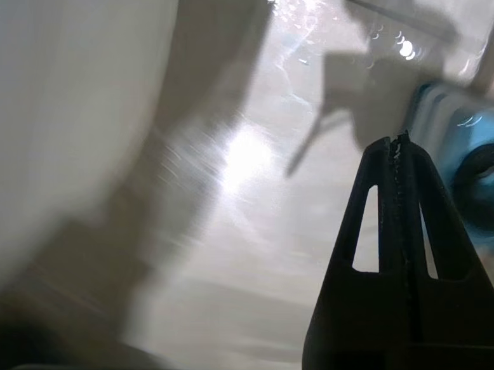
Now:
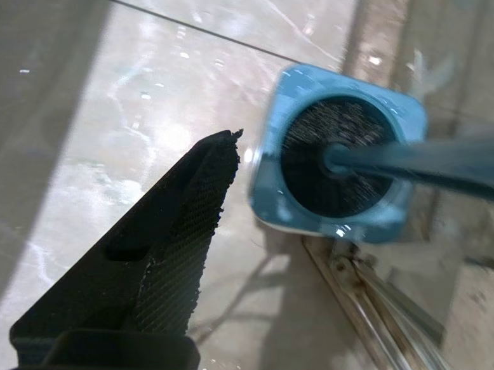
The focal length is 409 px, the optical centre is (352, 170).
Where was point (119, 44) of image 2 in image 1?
[287, 18]
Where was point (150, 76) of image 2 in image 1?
[312, 48]
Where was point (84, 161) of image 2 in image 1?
[259, 121]
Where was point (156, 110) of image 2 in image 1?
[316, 79]
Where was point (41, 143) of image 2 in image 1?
[227, 105]
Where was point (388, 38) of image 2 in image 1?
out of view
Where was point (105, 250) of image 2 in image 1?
on the gripper
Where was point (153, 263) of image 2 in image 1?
on the gripper
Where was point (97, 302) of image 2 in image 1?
on the gripper
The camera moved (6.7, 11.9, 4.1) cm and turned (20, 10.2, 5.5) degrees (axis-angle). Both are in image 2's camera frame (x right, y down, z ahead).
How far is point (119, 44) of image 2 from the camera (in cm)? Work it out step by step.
Same point in image 1: (287, 18)
Lens distortion: small
With the camera's turn undone = (287, 18) rotated by (-20, -10.2, -5.5) degrees = (208, 174)
Parallax in y = 174 - 44 = 130 px
Pixels from centre = 174 - 170 = 4 px
Depth = (focal length × move down - pixels from centre × move ahead) / parallax = (409 × 11.9 - 4 × 4.1) / 130 = (4867.1 - 16.4) / 130 = 4850.7 / 130 = 37.3 cm
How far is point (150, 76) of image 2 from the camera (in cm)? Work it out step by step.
Same point in image 1: (312, 48)
Lens distortion: small
With the camera's turn undone = (312, 48) rotated by (-20, -10.2, -5.5) degrees = (234, 201)
Parallax in y = 201 - 76 = 125 px
Pixels from centre = 201 - 170 = 31 px
Depth = (focal length × move down - pixels from centre × move ahead) / parallax = (409 × 11.9 - 31 × 4.1) / 125 = (4867.1 - 127.1) / 125 = 4740 / 125 = 37.9 cm
